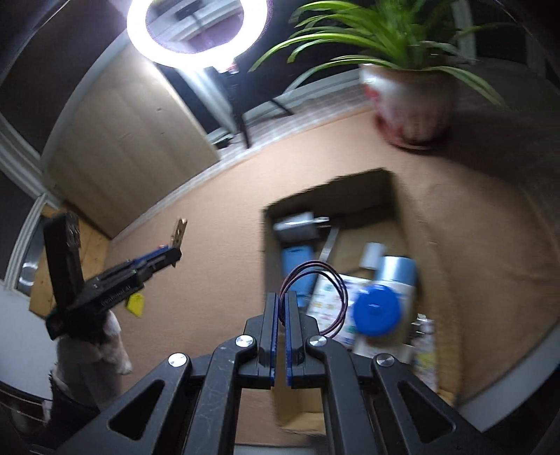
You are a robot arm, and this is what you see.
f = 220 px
Give me the depth of pixel column 374, row 133.
12.9 inches from the camera.

Of pixel column 337, row 240 and pixel column 197, row 85, which lies nearer to the camera?
That's pixel column 337, row 240.

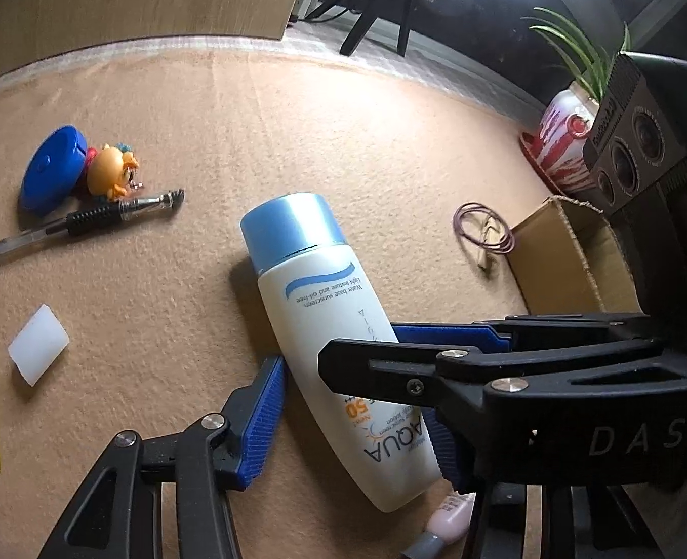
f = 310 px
Give me the depth of pixel column 190, row 466.
2.4 inches from the camera.

Of pixel column 426, row 92 and pixel column 305, row 216, which lies nearer to the camera?
That's pixel column 305, row 216.

